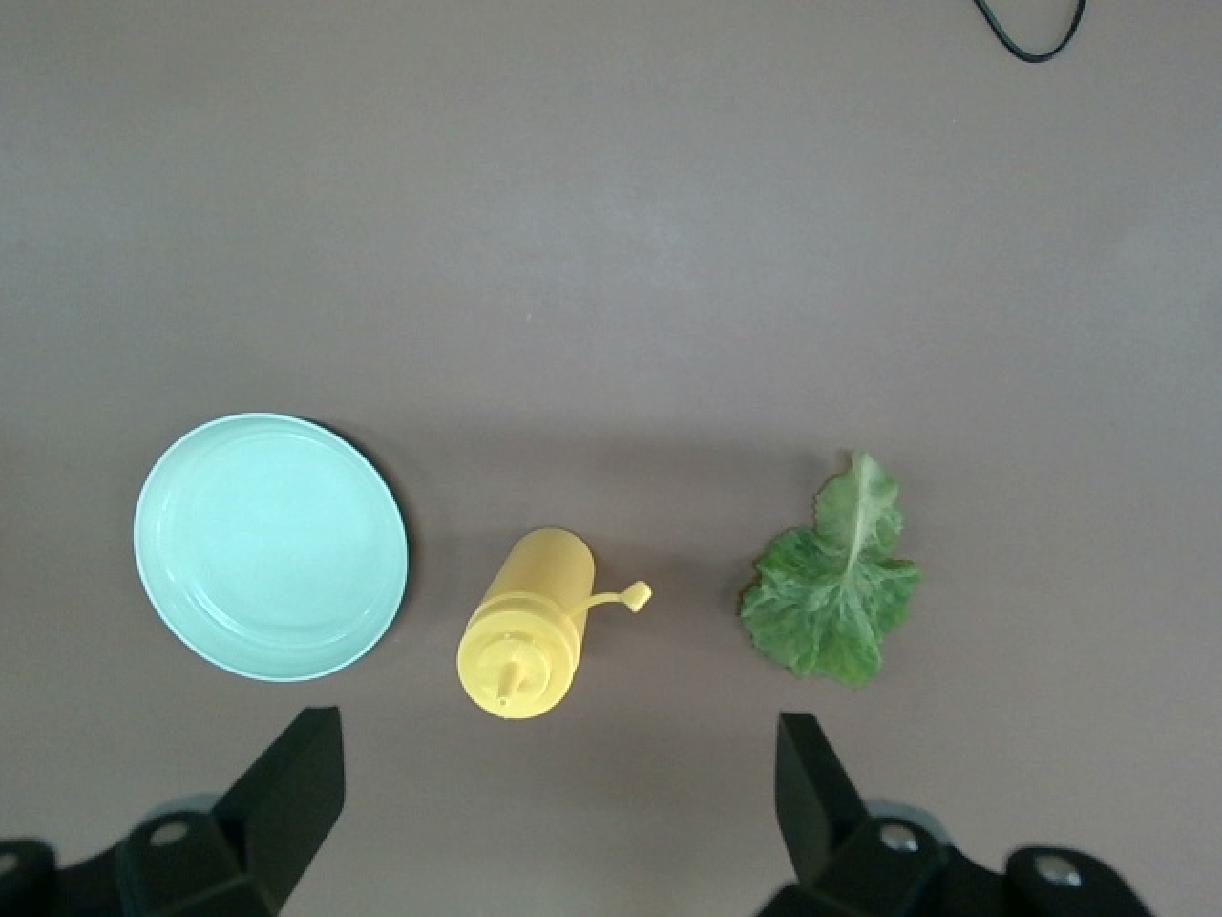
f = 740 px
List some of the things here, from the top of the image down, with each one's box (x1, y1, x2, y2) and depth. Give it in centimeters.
- light blue plate: [134, 415, 409, 682]; 54.3 cm
- green lettuce leaf: [741, 453, 922, 688]; 52.1 cm
- yellow squeeze bottle: [456, 527, 651, 718]; 36.1 cm

